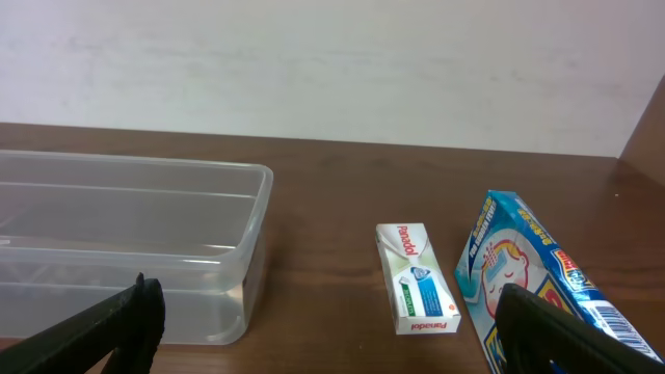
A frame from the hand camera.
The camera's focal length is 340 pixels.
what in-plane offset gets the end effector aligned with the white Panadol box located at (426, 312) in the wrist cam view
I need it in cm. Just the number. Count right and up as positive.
(+7.7, -13.4)
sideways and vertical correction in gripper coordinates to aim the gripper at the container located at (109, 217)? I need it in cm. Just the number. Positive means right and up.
(-22.4, -9.9)
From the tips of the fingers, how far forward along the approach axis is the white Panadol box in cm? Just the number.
13.3
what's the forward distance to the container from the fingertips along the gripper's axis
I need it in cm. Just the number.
22.1
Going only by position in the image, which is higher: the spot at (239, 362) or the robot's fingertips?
the robot's fingertips
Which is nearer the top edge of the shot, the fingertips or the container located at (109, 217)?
the container located at (109, 217)
